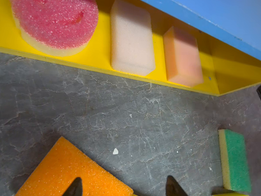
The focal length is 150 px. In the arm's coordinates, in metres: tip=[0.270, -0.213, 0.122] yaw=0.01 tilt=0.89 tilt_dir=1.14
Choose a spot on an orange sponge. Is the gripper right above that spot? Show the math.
Orange sponge: pixel (56, 174)
Going straight down, the gripper lands at: (84, 170)
Error right in the picture ≈ -0.030 m
Error up in the picture ≈ -0.003 m
Picture right, in the arm's axes = (cos(yaw), sin(yaw)) = (cos(0.01), sin(0.01)) = (1.000, 0.010)
Picture up, in the arm's axes = (-sin(yaw), cos(yaw)) = (-0.010, 1.000)
Move = error right · picture right + error up · picture up = -0.030 · (1.000, 0.010) + (-0.003) · (-0.010, 1.000) = (-0.030, -0.003) m
Target = tip + move = (0.270, -0.213) + (-0.030, -0.003) = (0.240, -0.216) m
Length of the move = √((-0.030)² + (-0.003)²) = 0.030 m
Lined up (within 0.02 m)? 0.030 ≥ 0.02, so no
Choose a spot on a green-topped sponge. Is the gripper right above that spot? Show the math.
Green-topped sponge: pixel (236, 158)
Going straight down, the gripper lands at: (84, 170)
Error right in the picture ≈ 0.332 m
Error up in the picture ≈ 0.004 m
Picture right, in the arm's axes = (cos(yaw), sin(yaw)) = (cos(0.01), sin(0.01)) = (1.000, 0.010)
Picture up, in the arm's axes = (-sin(yaw), cos(yaw)) = (-0.010, 1.000)
Move = error right · picture right + error up · picture up = 0.332 · (1.000, 0.010) + 0.004 · (-0.010, 1.000) = (0.332, 0.007) m
Target = tip + move = (0.270, -0.213) + (0.332, 0.007) = (0.602, -0.206) m
Length of the move = √(0.332² + 0.007²) = 0.332 m
Lined up (within 0.02 m)? 0.332 ≥ 0.02, so no
